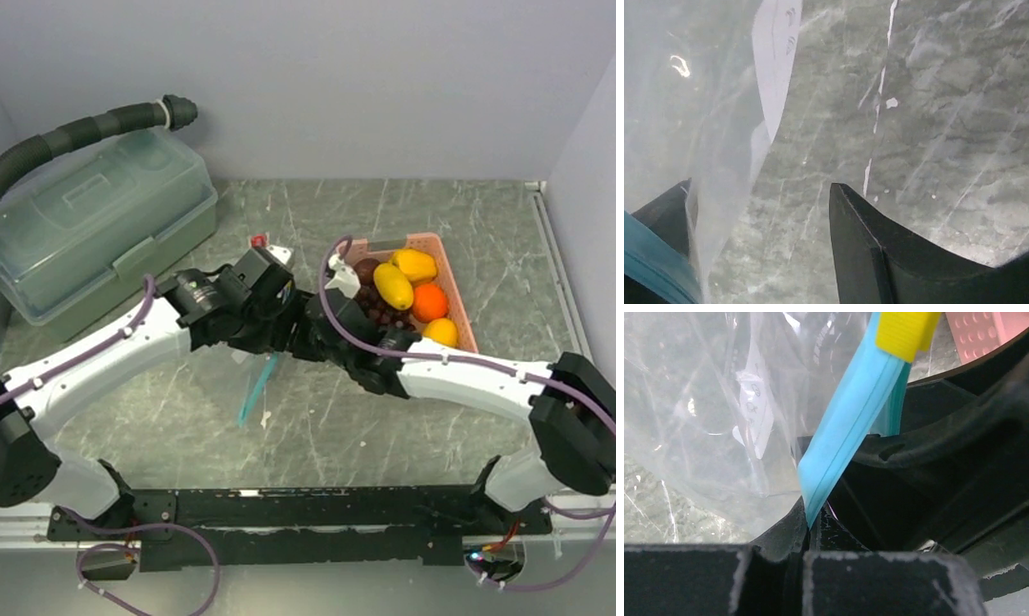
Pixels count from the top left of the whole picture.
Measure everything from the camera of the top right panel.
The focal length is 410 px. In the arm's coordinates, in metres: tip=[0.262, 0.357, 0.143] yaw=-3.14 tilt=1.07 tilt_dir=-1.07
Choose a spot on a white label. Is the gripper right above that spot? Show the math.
White label: at (777, 47)
Spot straight below the gripper: (913, 172)
Error right in the image ~ -0.102 m
Error up in the image ~ 0.088 m
Image right, in the arm's axes = (cos(yaw), sin(yaw)) = (cos(-3.14), sin(-3.14)) = (-1.000, -0.002)
Image up, in the arm's axes = (-sin(yaw), cos(yaw)) = (0.002, -1.000)
Move = error right * image right + error up * image up = -0.102 * (-1.000, -0.002) + 0.088 * (0.002, -1.000) = (0.102, -0.088) m
Goal = tip + move = (0.262, 0.357) + (0.102, -0.088) = (0.364, 0.269) m
Length of the move = sqrt(0.102**2 + (-0.088)**2) = 0.135 m
Lined up (within 0.02 m)? 0.135 >= 0.02, so no
